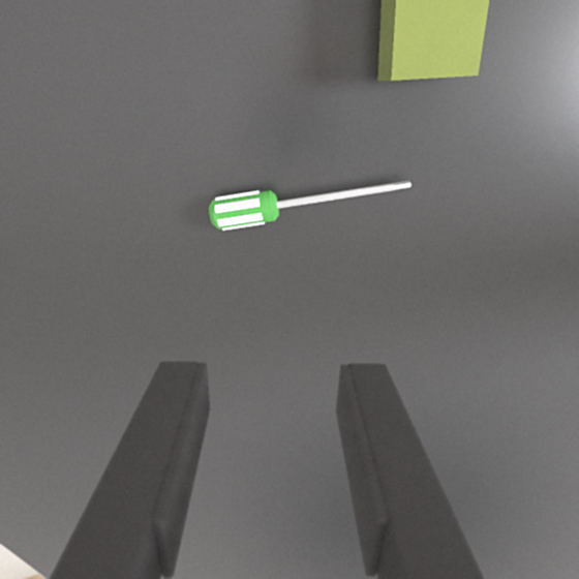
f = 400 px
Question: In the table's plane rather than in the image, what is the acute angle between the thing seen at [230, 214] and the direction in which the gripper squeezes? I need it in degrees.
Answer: about 11°

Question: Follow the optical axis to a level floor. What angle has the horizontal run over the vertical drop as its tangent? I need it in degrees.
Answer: about 28°

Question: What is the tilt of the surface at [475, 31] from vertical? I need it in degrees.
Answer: about 90°

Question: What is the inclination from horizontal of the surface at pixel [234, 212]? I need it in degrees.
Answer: about 7°

